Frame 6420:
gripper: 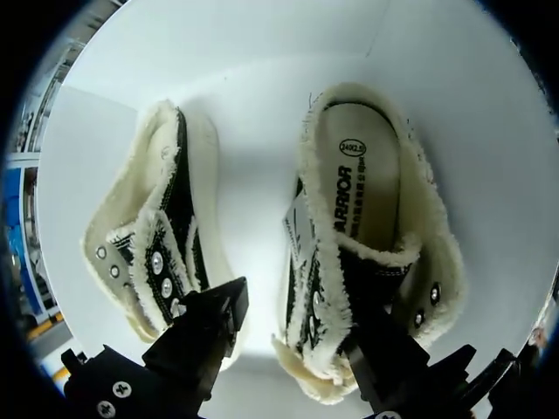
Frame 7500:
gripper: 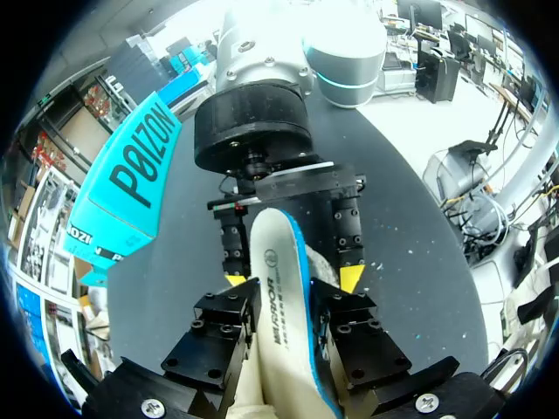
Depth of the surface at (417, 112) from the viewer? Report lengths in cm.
Roughly 114.8 centimetres.
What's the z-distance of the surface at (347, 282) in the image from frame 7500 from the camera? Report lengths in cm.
Roughly 12.9 centimetres.
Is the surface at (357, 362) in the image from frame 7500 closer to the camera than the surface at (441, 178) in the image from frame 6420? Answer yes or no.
Yes.
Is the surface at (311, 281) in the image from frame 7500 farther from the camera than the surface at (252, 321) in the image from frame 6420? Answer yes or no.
No.
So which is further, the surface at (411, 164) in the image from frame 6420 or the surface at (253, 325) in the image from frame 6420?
The surface at (253, 325) in the image from frame 6420.
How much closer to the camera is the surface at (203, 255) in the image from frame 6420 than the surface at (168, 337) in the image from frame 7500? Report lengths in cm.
5.7 centimetres.
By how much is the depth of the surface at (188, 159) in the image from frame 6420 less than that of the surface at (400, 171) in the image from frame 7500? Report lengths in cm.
8.4 centimetres.
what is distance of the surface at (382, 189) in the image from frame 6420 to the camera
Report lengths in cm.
Roughly 11.0 centimetres.
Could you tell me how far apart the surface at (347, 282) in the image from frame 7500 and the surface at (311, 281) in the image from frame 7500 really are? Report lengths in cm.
Roughly 4.2 centimetres.
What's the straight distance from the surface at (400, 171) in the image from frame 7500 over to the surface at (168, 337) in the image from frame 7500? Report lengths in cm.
Roughly 38.7 centimetres.
